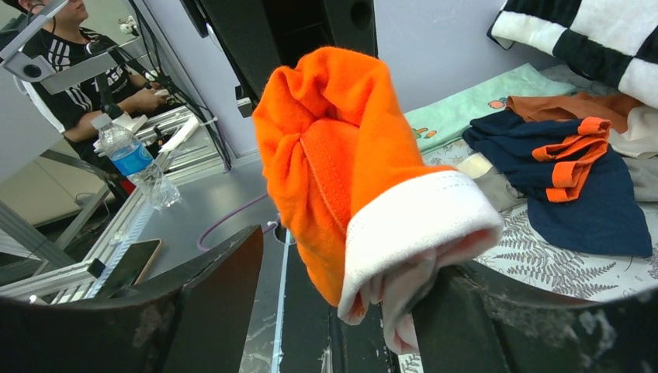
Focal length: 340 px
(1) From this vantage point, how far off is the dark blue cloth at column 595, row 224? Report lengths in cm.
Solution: 35
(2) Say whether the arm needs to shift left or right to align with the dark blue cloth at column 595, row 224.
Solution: right
